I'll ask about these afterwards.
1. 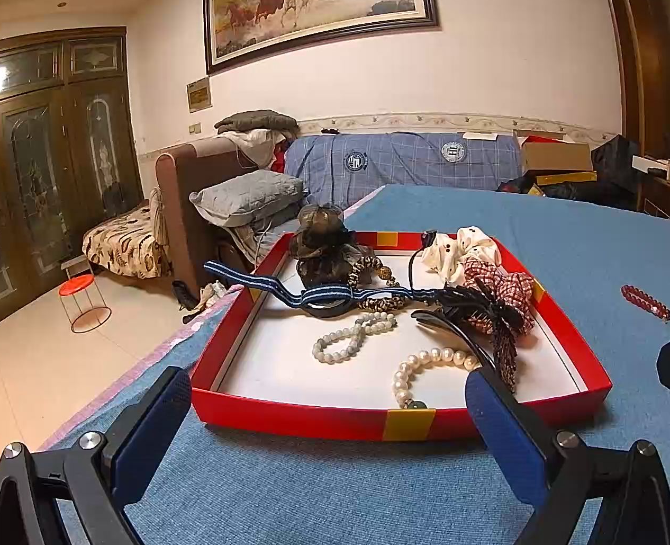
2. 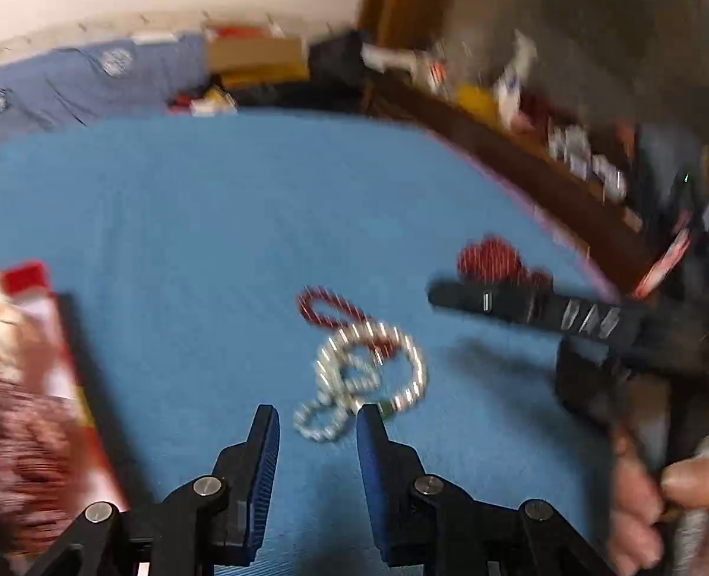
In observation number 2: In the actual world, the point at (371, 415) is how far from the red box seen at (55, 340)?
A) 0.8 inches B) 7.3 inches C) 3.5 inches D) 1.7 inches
B)
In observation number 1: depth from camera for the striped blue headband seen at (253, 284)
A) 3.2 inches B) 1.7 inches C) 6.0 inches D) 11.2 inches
D)
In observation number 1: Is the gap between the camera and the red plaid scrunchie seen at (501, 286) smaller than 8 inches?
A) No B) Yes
A)
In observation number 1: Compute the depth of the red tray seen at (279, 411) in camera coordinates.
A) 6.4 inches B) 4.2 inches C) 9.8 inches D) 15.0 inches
A)
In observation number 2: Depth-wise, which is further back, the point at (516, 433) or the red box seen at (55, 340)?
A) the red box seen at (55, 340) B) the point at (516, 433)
B)
